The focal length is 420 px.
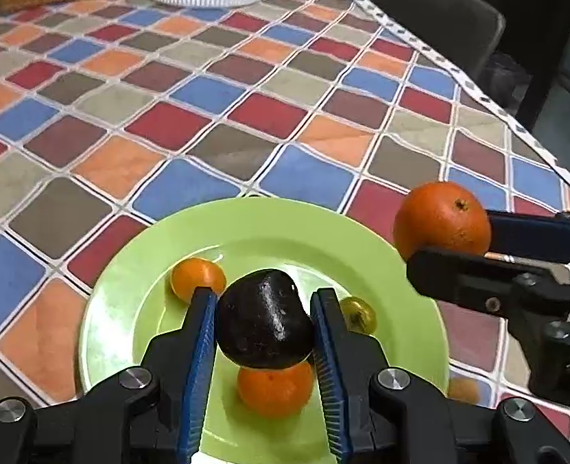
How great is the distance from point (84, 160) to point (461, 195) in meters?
0.32

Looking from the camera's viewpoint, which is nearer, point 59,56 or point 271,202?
point 271,202

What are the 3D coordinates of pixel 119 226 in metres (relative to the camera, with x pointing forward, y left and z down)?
(0.303, 0.126, -0.002)

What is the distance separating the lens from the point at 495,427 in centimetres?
6.9

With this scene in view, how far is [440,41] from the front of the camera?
0.62 m

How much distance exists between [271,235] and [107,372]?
146mm

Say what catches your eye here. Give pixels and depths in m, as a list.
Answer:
- dark fruit [265, 329]: 0.109 m
- green plate [132, 296]: 0.247 m

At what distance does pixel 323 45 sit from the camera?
22.80 inches

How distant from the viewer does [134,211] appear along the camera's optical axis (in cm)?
31.5

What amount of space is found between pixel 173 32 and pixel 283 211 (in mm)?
409

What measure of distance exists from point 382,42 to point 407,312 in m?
0.52

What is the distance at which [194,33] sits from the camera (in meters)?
0.56

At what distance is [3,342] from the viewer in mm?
223

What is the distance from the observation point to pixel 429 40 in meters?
0.64

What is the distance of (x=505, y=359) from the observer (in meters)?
0.27

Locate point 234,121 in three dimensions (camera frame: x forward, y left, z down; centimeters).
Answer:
(41.5, 5.1, -11.2)

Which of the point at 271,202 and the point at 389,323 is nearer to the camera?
the point at 389,323

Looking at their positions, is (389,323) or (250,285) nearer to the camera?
(250,285)
